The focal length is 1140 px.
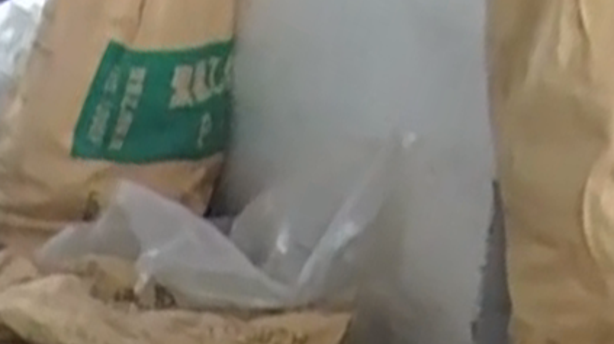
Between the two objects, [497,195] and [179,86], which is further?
[179,86]

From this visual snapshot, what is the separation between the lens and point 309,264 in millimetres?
1281

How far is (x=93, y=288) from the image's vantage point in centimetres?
124.7

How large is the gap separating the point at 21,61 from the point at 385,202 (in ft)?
2.231

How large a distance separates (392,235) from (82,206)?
46.4 centimetres

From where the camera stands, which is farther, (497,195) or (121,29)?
(121,29)

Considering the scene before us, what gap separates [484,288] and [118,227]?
1.422ft

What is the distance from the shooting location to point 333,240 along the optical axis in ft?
4.243

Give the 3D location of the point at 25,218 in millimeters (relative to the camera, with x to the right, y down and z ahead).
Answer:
(-398, 65, 1589)

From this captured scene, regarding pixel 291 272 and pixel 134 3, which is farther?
pixel 134 3

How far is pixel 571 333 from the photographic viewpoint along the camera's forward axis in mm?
1140

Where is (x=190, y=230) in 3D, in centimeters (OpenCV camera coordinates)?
(-13.2, 6.6, 130.0)

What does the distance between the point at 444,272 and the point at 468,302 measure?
0.163ft

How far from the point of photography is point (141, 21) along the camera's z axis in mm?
1505

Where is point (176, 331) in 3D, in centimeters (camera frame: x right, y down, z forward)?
(-13.2, 16.1, 114.4)

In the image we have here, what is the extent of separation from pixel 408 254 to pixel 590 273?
0.252 m

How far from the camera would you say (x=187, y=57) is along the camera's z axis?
4.990 feet

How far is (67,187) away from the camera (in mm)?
1515

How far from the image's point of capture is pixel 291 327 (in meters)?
1.211

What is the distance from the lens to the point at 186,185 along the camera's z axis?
175.9 cm

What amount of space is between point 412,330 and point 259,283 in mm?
207
